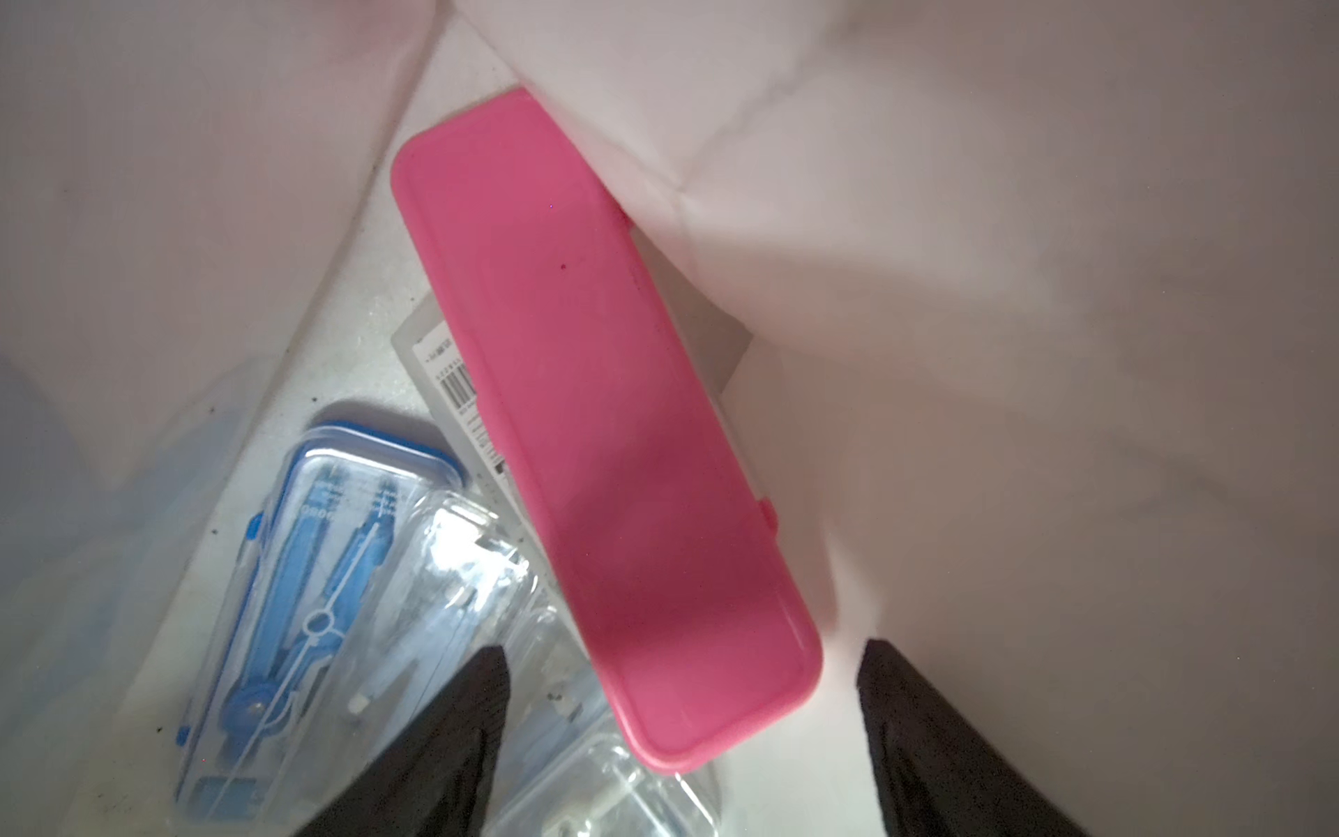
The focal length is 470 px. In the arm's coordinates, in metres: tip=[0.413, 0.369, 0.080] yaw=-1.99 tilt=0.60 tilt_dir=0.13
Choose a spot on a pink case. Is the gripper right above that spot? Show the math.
Pink case: pixel (593, 434)
Spot straight below the gripper: (672, 682)
Offset right in the image ≈ -0.016 m
Offset up in the image ≈ 0.046 m
Image right, in the arm's axes = (cos(yaw), sin(yaw)) = (cos(-1.99), sin(-1.99)) = (-0.407, -0.913)
Image up, in the arm's axes = (-sin(yaw), cos(yaw)) = (0.913, -0.407)
Move = offset right * image right + offset up * image up = -0.016 * (-0.407, -0.913) + 0.046 * (0.913, -0.407) = (0.049, -0.004) m
Goal = tip + move = (0.413, 0.369) + (0.049, -0.004) = (0.462, 0.365) m
Length of the move = sqrt(0.049^2 + (-0.004)^2) = 0.049 m
Lined up (within 0.02 m)? 0.049 >= 0.02, so no
